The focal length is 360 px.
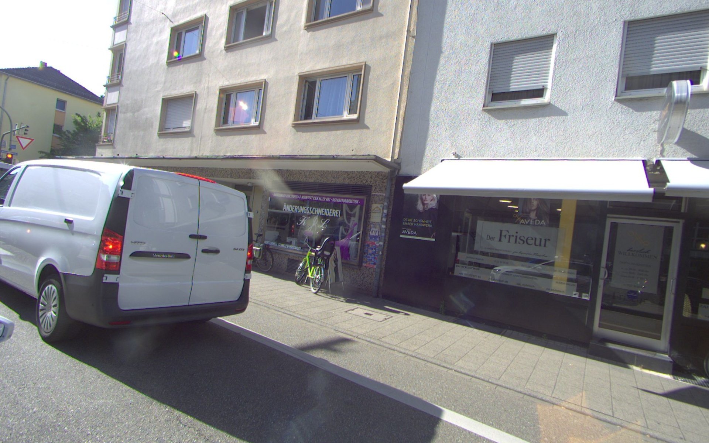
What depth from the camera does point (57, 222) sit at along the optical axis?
3817 mm

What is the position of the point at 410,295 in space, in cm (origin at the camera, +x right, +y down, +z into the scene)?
(121, 137, 810)

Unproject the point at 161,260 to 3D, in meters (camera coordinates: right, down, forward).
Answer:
(-2.01, 0.29, 3.77)

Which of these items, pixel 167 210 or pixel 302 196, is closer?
pixel 167 210

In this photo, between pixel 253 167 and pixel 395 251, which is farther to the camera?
pixel 253 167

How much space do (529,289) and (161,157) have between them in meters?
13.8

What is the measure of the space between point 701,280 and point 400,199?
7661 mm

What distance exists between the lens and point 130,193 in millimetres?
3452

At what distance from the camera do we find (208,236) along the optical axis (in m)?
4.15

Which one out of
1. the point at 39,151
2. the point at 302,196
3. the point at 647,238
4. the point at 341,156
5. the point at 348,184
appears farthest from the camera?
the point at 39,151

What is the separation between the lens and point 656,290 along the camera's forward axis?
6134 mm

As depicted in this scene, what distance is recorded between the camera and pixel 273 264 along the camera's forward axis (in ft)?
33.5

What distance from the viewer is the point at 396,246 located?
27.5 feet

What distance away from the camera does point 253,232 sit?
15.5 ft

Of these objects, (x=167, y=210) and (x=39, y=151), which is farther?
(x=39, y=151)

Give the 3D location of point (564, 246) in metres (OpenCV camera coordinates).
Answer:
(3.78, 0.26, 6.61)

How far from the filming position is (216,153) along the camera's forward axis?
12.4m

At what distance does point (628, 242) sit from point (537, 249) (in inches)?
57.1

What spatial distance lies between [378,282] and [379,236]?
1062 millimetres

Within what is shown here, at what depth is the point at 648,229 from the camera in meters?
6.26

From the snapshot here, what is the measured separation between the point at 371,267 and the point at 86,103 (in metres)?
49.7

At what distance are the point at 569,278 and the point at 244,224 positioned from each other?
563cm

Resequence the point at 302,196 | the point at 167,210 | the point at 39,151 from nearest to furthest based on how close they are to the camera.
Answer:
the point at 167,210
the point at 302,196
the point at 39,151
